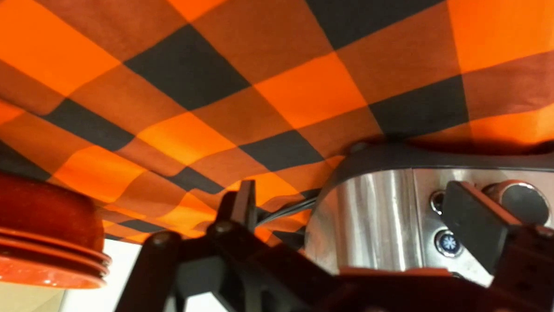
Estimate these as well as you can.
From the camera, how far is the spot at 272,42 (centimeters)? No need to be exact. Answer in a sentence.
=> Measured from the camera, the spot at 272,42 is 12 cm away.
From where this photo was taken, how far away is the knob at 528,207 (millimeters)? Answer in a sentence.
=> Along the camera's viewing axis, the knob at 528,207 is 144 mm out.
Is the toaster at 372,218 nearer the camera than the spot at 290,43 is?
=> No.
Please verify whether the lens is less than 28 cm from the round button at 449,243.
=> Yes.
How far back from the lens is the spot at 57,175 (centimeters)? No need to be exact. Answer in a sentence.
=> The distance between the lens and the spot at 57,175 is 22 cm.
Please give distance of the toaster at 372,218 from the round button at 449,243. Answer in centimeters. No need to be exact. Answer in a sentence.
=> The round button at 449,243 lies at a distance from the toaster at 372,218 of about 3 cm.
